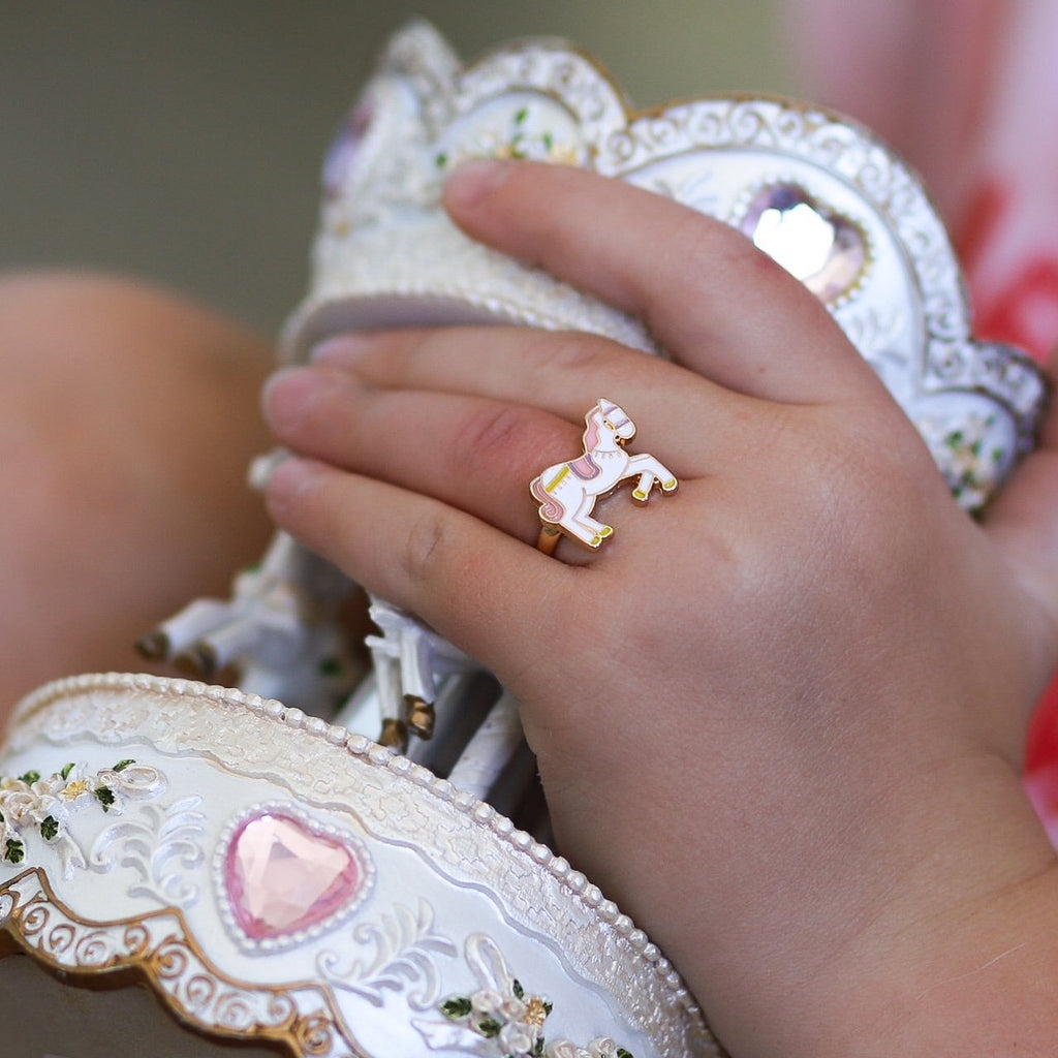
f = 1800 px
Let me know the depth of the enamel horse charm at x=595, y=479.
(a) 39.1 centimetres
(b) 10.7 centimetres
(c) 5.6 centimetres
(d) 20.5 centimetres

(d)

